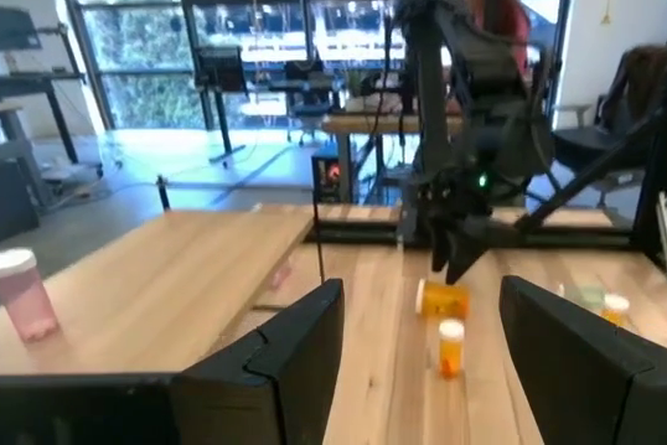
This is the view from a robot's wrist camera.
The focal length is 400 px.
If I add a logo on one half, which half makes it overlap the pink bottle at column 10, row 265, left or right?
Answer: left
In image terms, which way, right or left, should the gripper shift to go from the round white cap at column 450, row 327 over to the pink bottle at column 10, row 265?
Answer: left
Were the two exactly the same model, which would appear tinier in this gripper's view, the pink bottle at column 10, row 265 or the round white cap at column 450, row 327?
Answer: the round white cap
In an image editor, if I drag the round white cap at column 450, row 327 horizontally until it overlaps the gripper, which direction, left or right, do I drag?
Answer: left
